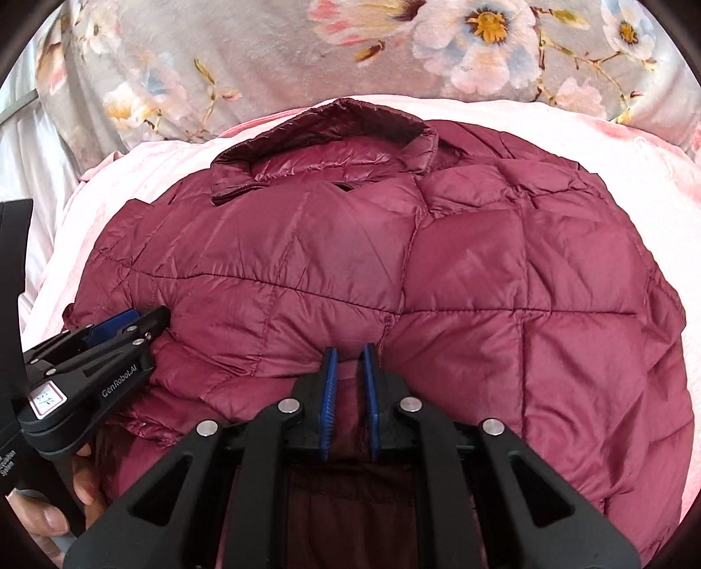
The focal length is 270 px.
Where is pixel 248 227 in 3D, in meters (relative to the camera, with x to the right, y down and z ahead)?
(-0.062, -0.035, 0.155)

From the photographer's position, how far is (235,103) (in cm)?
38.2

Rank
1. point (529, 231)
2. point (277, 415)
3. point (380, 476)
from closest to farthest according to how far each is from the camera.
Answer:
point (277, 415), point (380, 476), point (529, 231)

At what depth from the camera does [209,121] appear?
1.379ft

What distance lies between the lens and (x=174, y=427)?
0.102 m

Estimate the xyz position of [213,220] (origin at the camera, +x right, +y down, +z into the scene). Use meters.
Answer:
(-0.099, -0.047, 0.175)

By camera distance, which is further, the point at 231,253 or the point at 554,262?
the point at 231,253

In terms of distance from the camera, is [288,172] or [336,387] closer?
[336,387]

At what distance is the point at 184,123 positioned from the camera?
16.57 inches

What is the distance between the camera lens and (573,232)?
11.0 centimetres

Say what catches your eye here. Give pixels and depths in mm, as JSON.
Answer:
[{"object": "jacket", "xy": [438, 263], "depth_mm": 126}]

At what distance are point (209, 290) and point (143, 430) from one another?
96mm

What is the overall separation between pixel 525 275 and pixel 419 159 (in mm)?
123

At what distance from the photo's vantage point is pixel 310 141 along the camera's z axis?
26.6 centimetres

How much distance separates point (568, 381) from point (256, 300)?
0.153m

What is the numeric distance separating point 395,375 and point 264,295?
0.076 metres

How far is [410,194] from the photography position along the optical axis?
0.160m

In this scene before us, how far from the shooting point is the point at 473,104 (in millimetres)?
331
